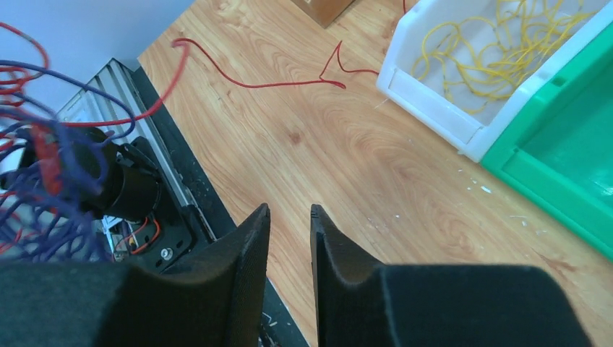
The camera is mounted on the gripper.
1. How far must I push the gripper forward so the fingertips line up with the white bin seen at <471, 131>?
Estimated 10 centimeters.
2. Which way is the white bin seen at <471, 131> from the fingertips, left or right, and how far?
About 14 centimeters right.
